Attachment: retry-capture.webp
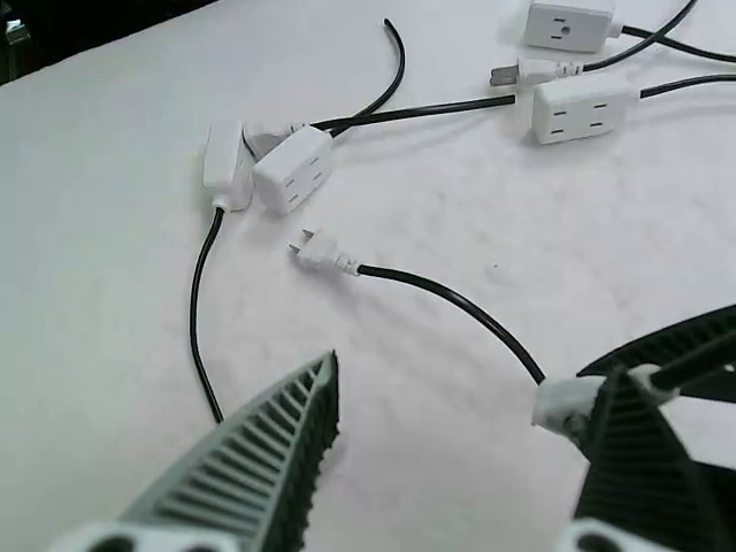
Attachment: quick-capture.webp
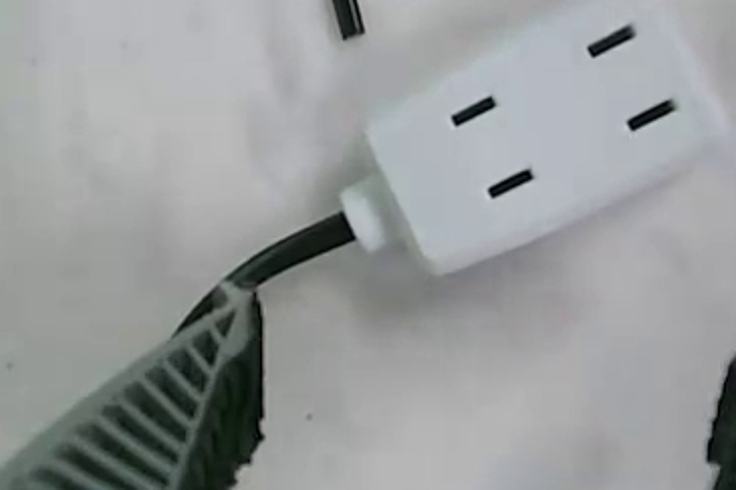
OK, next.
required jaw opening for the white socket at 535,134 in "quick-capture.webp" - 2.7cm
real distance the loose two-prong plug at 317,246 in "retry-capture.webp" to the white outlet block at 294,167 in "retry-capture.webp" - 4.8cm
